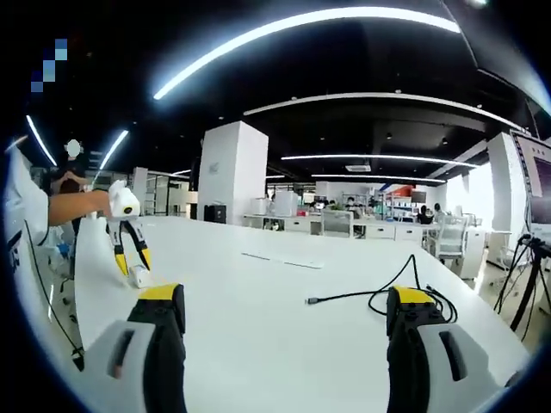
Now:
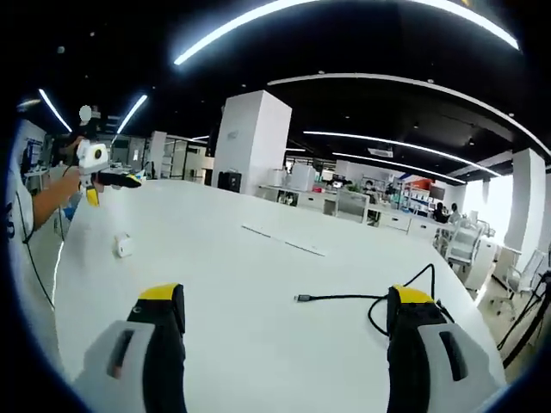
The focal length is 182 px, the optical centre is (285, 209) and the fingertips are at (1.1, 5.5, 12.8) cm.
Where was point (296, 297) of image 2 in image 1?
[306, 300]
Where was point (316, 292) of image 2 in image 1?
[322, 294]
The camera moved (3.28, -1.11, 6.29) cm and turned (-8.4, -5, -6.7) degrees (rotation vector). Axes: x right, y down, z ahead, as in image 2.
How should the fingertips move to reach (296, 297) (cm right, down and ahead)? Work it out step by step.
Same point in image 1: (306, 300)
Lens distortion: too large to triangulate
Estimated depth: about 27.5 cm
Right of the camera: about 1.9 cm
Down from the camera: about 14.4 cm
From the fingertips = (right, down, depth) - fingertips = (1.9, 14.4, 27.5) - (1.1, 5.5, 12.8) = (0.8, 8.9, 14.7) cm
Would the fingertips close on that exact spot? no
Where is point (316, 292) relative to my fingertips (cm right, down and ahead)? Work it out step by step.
Same point in image 1: (322, 294)
Lens distortion: too large to triangulate
Estimated depth: about 29.8 cm
Right of the camera: about 5.5 cm
Down from the camera: about 14.7 cm
From the fingertips = (right, down, depth) - fingertips = (5.5, 14.7, 29.8) - (1.1, 5.5, 12.8) = (4.4, 9.2, 17.0) cm
Would the fingertips close on that exact spot? no
